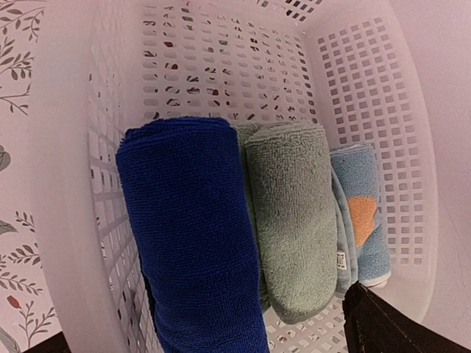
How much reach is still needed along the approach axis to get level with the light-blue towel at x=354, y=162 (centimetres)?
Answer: 10.6
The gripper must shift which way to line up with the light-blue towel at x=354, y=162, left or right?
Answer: right
